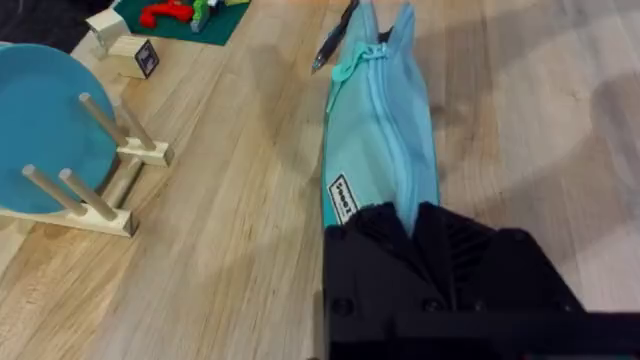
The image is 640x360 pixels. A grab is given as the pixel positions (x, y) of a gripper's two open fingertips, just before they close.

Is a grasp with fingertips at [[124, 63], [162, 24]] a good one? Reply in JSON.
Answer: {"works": false, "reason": "finger_hits_object"}

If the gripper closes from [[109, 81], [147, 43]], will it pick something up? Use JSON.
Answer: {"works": true}

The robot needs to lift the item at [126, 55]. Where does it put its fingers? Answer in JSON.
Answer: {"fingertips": [[124, 86], [157, 43]]}

